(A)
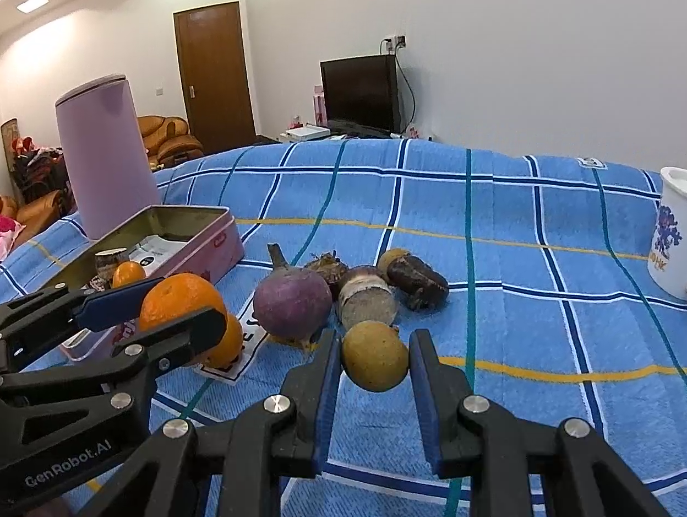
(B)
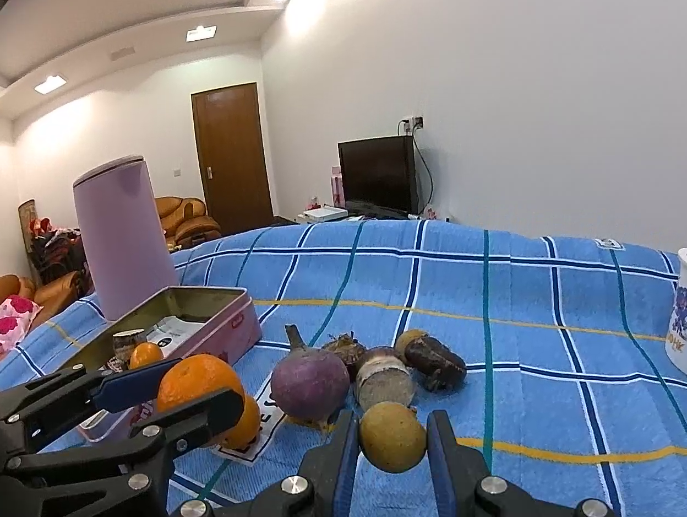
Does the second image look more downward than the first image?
no
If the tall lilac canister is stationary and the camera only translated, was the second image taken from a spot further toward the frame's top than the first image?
yes
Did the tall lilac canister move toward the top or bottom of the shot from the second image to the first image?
top
